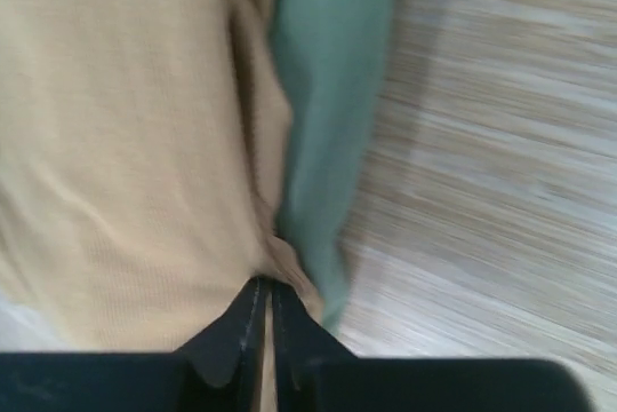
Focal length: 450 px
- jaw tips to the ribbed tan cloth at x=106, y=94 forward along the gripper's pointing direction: 0.04 metres.
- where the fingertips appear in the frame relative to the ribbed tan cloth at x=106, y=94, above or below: Below.
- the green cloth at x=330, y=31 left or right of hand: Right.
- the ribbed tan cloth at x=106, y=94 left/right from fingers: Left 0.05 metres.
